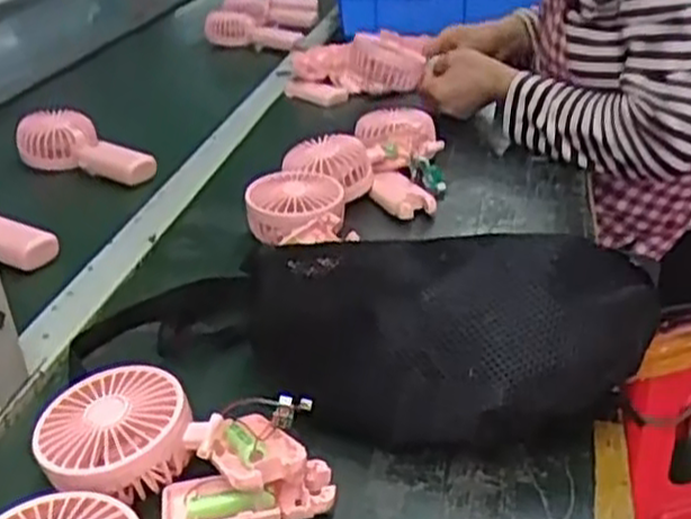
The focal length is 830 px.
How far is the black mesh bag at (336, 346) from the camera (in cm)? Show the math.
Edges: (71, 343), (651, 339)
Physical span ≈ 37.8 cm
Span in pixels = √((651 - 71)² + (343 - 339)²) = 580 px
Depth = focal length · physical span / span in pixels = 830 · 37.8 / 580 = 54.1 cm
